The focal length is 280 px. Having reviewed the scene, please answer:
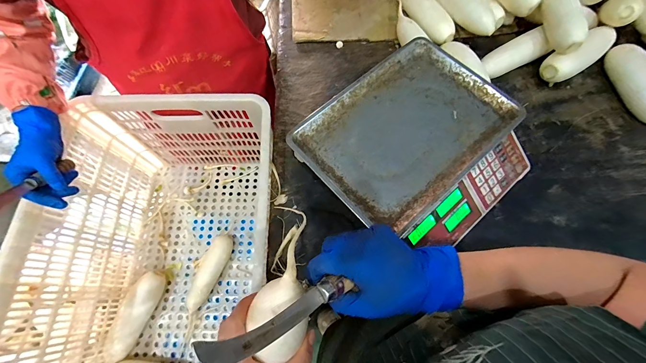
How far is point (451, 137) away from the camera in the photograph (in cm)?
47.9

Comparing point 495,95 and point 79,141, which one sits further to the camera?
point 79,141

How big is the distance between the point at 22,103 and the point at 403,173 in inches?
25.36

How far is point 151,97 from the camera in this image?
577 millimetres

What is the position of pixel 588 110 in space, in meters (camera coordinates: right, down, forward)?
(0.558, -0.149, 0.597)

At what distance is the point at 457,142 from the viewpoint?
1.558ft

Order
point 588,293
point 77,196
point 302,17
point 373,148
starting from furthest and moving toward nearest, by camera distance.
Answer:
1. point 302,17
2. point 77,196
3. point 373,148
4. point 588,293

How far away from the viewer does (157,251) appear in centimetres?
74.2

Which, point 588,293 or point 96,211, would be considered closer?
point 588,293

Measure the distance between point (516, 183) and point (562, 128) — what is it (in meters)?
0.181

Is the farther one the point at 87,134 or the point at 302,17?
the point at 302,17

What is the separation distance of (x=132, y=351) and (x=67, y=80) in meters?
1.587

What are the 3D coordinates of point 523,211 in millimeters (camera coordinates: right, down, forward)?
(365, 55, 516)

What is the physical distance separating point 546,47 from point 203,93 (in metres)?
0.712

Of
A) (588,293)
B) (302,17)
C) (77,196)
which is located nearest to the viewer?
(588,293)

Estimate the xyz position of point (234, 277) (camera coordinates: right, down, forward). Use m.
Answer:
(-0.227, 0.246, 0.730)

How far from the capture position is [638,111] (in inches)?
22.89

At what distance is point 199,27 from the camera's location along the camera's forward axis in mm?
494

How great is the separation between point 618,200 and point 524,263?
1.364 ft

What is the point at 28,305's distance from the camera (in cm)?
49.2

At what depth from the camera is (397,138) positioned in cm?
48.5

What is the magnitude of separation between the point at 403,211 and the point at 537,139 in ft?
1.217

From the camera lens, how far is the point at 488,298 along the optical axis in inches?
11.00
